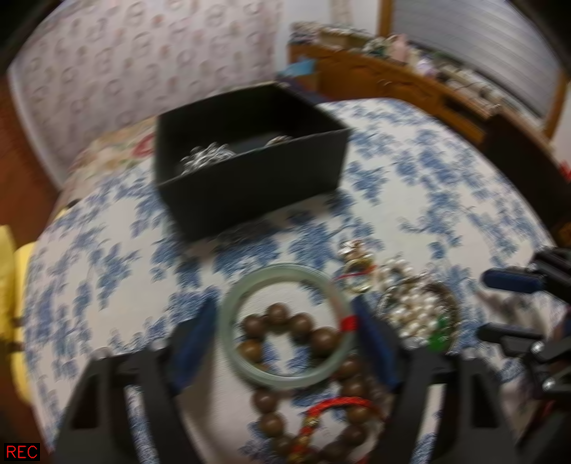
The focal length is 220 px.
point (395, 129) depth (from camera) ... 245 mm
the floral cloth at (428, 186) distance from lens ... 183 mm
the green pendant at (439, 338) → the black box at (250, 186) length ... 147 mm
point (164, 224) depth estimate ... 158 mm
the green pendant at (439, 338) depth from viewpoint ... 95 mm
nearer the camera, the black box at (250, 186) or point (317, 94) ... the black box at (250, 186)
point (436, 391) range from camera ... 87 mm
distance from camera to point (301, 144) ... 121 mm
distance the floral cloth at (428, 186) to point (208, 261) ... 213 mm
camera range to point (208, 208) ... 129 mm
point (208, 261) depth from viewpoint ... 140 mm
